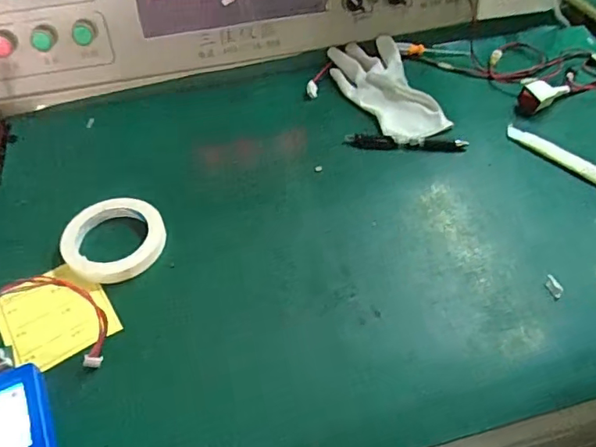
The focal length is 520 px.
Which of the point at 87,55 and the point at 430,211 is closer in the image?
the point at 430,211

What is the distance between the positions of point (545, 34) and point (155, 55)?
597mm

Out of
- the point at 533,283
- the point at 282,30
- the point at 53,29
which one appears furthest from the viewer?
the point at 282,30

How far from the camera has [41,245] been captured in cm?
66.5

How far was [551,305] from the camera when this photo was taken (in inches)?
19.41

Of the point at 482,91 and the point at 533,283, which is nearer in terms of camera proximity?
the point at 533,283

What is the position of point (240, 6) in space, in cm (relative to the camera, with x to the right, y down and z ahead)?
(-7.6, -28.9, 69.9)

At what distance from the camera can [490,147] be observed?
25.46 inches

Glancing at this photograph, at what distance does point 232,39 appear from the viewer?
735 mm

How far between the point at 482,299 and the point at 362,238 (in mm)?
135

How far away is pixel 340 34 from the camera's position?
74.7cm

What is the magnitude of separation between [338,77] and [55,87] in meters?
0.387

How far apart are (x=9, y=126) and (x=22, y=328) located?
1.056ft

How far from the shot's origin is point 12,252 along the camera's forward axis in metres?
0.646

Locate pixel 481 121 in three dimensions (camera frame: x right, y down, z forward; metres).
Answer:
(0.236, -0.131, 0.673)

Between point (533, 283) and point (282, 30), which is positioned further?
point (282, 30)

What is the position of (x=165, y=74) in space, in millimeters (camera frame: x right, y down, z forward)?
(-187, -211, 746)

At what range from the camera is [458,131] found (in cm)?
67.7

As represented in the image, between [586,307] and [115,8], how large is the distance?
64.1 cm

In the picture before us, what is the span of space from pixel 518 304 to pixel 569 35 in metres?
0.534

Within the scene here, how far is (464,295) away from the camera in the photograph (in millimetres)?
519

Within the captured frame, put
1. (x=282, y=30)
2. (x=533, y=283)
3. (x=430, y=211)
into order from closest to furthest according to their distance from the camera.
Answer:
(x=533, y=283) → (x=430, y=211) → (x=282, y=30)

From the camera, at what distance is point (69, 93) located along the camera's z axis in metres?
0.721
